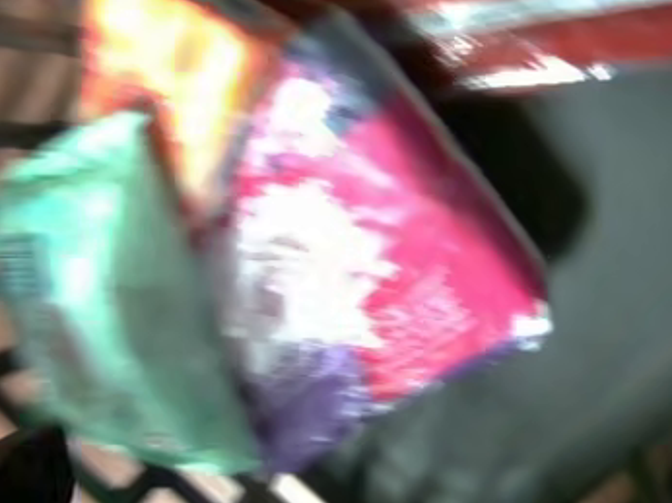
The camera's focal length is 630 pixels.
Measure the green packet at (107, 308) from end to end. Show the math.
Physical size ≈ 10.4 cm
Endpoints: (51, 142), (160, 462)
Size in pixels = √((160 − 51)² + (462 − 142)²) = 338 px
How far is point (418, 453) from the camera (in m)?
0.275
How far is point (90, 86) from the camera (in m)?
0.194
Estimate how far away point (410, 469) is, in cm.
27.8
